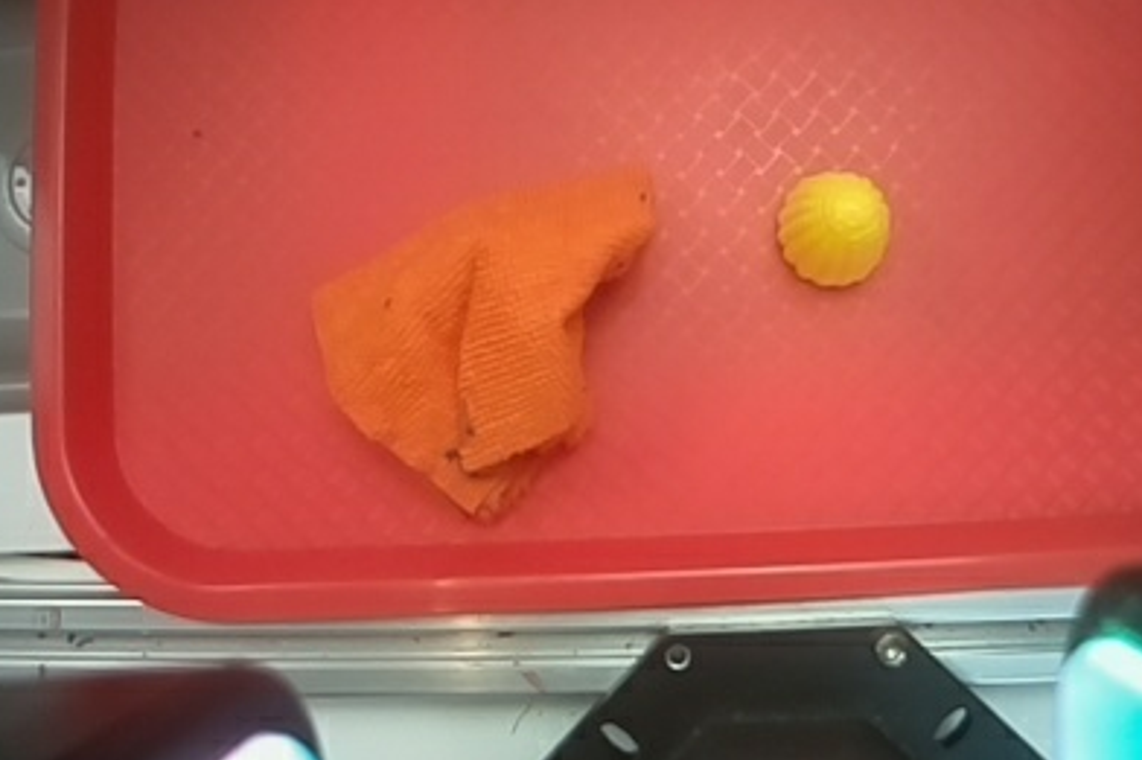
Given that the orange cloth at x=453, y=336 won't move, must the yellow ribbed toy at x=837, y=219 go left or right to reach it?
left

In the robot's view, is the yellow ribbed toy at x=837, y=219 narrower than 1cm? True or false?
False

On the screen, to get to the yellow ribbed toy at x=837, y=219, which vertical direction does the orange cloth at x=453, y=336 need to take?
up

